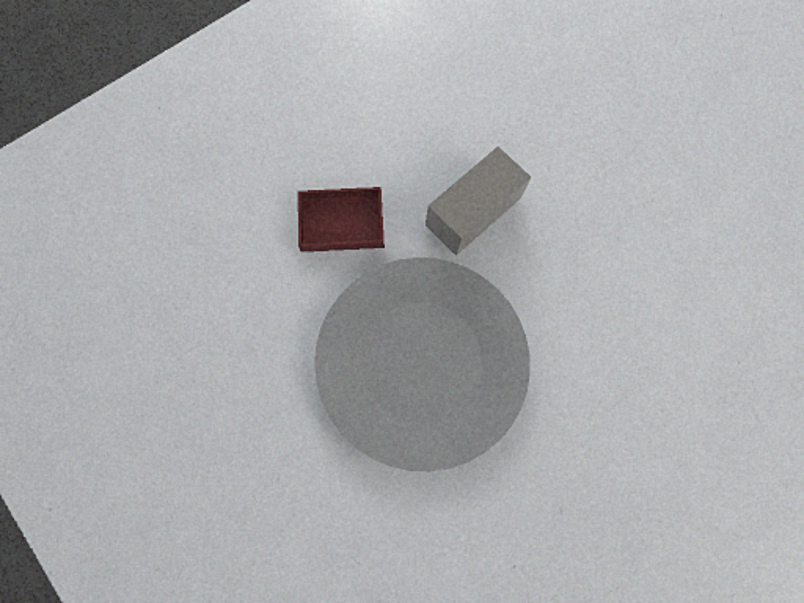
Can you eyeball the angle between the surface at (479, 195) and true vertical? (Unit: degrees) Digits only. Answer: 90
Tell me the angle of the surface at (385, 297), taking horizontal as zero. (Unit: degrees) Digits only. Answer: 17
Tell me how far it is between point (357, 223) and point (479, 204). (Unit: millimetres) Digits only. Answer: 138
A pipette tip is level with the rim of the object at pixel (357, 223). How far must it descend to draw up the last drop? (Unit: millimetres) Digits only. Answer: 14
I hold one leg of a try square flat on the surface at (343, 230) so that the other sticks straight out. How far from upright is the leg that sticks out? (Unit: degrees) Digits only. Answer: 0
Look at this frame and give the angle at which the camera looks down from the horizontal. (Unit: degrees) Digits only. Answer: 74
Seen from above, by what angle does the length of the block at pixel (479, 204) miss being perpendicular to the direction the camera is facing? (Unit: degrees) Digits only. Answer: 43
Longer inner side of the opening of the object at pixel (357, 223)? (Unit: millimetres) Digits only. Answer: 86
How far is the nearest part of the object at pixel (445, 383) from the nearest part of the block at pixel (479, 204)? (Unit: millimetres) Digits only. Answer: 14
